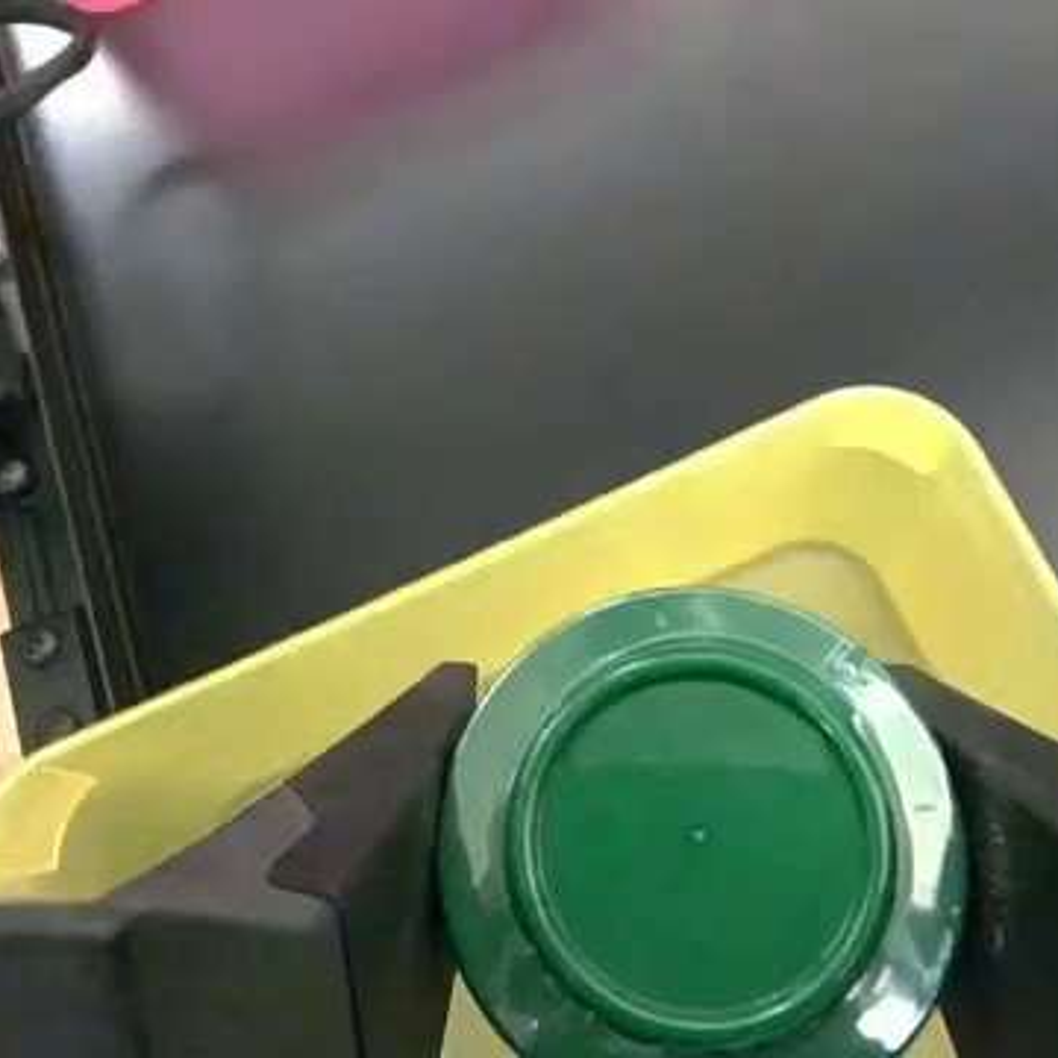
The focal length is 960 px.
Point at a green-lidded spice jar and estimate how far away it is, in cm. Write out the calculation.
Location: (706, 883)
Endpoints: (442, 822), (956, 822)
Size in the image = 956 - 442 = 514 px
Physical size ≈ 4.3 cm
Distance from the camera = focal length * physical size / size in the image = 960 * 4.3 / 514 = 8.0 cm
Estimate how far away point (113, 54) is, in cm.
28.3
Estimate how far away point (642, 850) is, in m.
0.078
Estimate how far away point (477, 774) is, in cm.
8.1
